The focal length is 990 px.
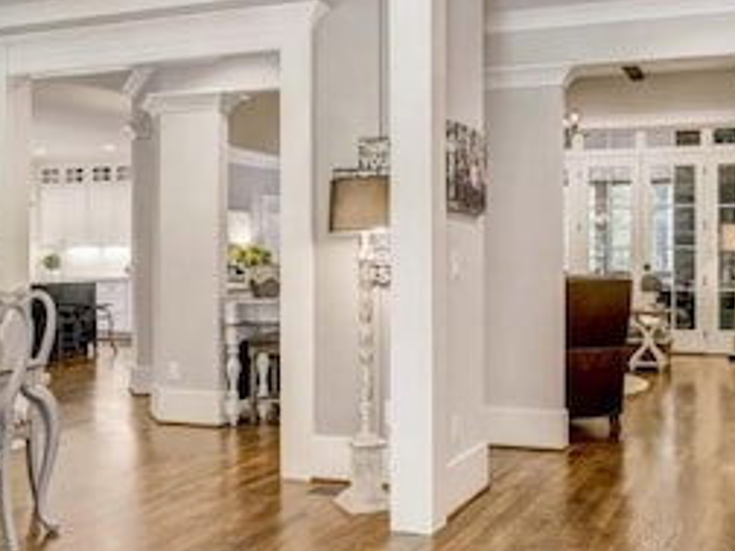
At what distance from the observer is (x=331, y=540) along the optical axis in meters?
4.06

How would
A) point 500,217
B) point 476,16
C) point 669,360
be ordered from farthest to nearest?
point 669,360
point 500,217
point 476,16

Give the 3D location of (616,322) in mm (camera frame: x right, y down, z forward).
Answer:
(1588, 292, 6143)

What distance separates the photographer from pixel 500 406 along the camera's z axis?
598 centimetres

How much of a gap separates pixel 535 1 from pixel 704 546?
10.2 ft

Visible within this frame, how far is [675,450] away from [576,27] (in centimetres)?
253

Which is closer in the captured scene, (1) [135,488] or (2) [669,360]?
(1) [135,488]

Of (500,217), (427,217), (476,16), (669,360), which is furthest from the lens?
(669,360)

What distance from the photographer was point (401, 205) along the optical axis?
417 cm

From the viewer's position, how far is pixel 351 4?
515 cm

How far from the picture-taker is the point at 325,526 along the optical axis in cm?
428

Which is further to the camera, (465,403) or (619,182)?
(619,182)

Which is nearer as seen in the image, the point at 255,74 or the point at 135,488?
the point at 135,488

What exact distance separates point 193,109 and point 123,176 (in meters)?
6.85

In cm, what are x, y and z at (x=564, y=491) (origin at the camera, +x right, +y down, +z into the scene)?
(97, 105, 477)

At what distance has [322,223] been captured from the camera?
5.26 metres

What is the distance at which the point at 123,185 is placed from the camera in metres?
13.7

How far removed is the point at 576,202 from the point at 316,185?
645cm

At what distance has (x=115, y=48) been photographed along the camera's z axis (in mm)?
5958

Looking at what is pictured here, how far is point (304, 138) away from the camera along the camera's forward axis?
5249 millimetres

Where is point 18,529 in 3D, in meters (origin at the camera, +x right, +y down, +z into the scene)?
(-1.48, 1.08, 4.40)

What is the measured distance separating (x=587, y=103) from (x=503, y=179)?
517cm

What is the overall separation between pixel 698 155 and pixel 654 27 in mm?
5459
